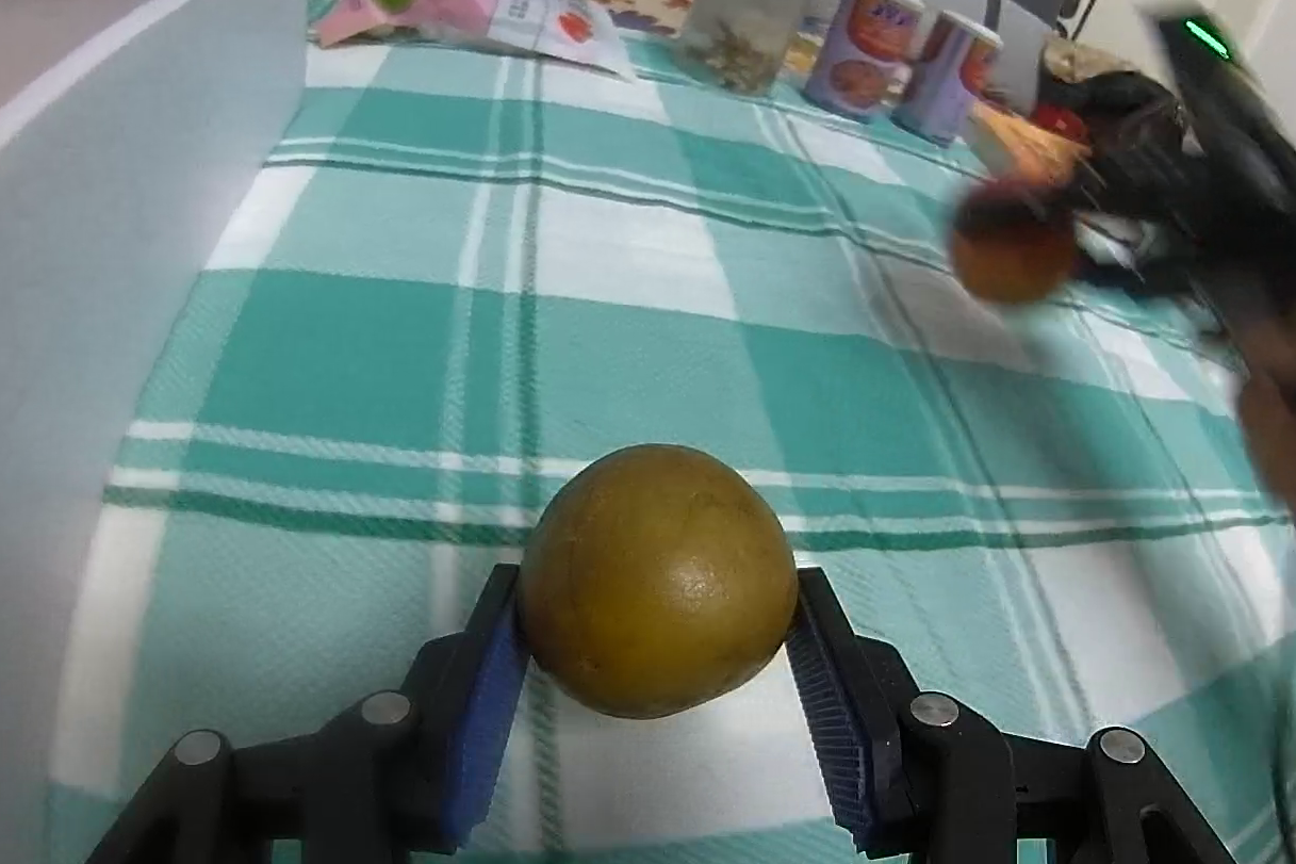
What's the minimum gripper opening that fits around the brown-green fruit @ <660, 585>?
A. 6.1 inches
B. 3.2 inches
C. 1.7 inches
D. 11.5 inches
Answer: C. 1.7 inches
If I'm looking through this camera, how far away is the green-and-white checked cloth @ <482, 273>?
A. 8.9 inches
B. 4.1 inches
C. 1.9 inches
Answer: A. 8.9 inches
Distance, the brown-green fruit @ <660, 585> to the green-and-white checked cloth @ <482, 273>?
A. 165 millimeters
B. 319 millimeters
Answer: A. 165 millimeters
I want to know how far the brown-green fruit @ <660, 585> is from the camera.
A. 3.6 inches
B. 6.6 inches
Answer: A. 3.6 inches
